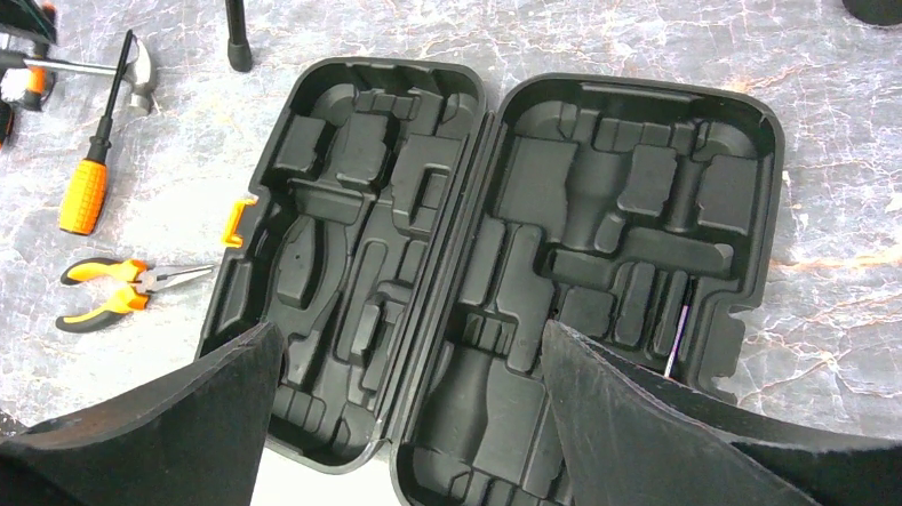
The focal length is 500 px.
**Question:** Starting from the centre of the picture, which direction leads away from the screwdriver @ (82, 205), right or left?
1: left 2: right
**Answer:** 2: right

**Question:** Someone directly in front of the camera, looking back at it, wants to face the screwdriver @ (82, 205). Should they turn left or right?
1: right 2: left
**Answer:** 1: right

